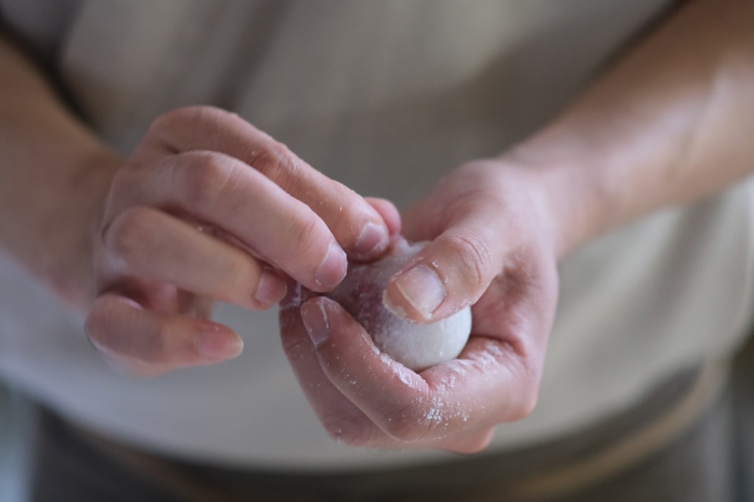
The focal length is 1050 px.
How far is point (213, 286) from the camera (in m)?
0.32
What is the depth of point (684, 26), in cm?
42.5
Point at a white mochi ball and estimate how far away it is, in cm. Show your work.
Pixel: (392, 327)
Edge pixels: (349, 266), (448, 360)
Span in the image = √((448 − 349)² + (360 − 266)²) = 137 px
Real span ≈ 4.5 cm
Distance = focal length × real span / span in the image = 1050 × 4.5 / 137 = 34.5 cm
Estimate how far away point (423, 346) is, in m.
0.34
